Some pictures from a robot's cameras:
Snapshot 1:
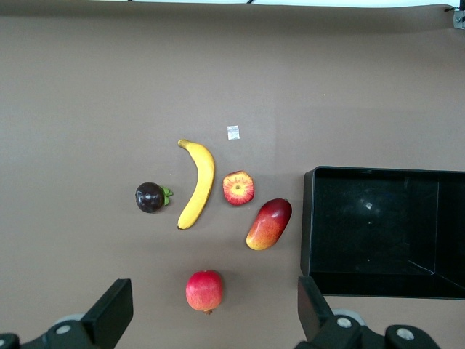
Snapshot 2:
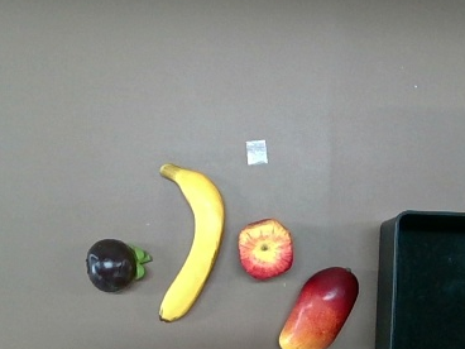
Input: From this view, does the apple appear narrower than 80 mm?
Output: Yep.
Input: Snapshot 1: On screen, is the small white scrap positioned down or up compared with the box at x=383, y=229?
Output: Up.
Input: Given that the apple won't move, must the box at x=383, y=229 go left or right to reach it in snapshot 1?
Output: Left.
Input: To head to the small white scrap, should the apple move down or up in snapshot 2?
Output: Up.
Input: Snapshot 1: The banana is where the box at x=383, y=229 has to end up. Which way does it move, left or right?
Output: Left.
